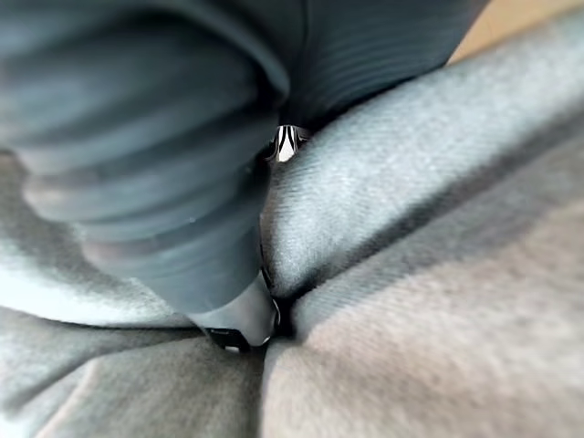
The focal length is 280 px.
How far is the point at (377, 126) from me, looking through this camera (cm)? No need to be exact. 7 centimetres
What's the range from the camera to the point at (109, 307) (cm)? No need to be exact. 7 centimetres
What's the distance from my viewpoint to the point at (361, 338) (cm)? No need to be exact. 6 centimetres
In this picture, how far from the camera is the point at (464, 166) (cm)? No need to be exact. 6 centimetres
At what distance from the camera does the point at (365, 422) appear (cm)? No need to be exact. 5 centimetres
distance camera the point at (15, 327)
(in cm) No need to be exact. 7 centimetres
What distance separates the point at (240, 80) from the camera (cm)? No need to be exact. 4 centimetres
